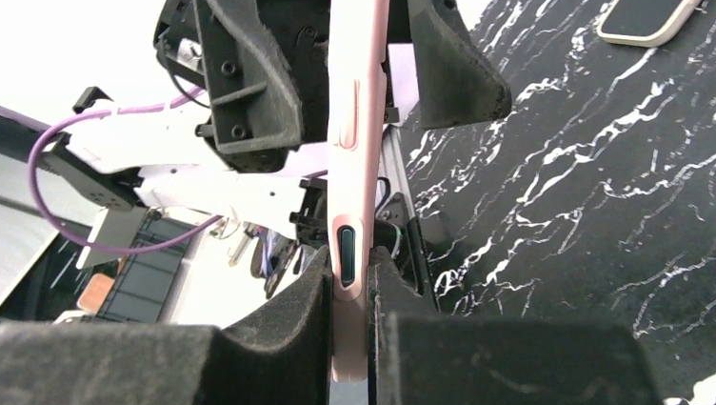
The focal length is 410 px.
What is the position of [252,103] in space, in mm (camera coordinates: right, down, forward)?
(-46, -44, 185)

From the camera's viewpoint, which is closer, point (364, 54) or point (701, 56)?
point (364, 54)

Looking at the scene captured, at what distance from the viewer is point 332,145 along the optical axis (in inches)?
4.20

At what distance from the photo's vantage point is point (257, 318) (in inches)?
3.23

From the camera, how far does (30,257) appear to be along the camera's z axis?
2.75 m

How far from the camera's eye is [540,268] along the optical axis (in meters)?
0.33

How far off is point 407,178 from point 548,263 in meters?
0.33

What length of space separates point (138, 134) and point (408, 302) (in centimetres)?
39.3

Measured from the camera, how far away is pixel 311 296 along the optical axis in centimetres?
9.4

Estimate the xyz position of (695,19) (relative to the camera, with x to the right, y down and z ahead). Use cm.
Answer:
(25.2, -13.7, 29.6)

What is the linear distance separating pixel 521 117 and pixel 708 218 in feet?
0.75

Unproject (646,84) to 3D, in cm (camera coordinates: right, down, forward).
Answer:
(22.6, -9.2, 31.1)

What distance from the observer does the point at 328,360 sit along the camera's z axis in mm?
112

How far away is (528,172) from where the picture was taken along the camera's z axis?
0.39 m

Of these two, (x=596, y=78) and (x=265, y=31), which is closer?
(x=265, y=31)

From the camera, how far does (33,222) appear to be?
9.392 ft

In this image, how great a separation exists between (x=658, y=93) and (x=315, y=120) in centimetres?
26.4

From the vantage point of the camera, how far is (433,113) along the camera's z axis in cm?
21.9

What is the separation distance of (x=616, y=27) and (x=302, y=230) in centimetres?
37.1

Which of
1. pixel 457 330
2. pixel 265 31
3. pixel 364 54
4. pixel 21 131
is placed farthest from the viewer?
pixel 21 131

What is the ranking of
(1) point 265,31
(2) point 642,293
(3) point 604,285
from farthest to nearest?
(3) point 604,285 → (2) point 642,293 → (1) point 265,31

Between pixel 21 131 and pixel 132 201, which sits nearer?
pixel 132 201

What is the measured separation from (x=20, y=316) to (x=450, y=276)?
3167 mm
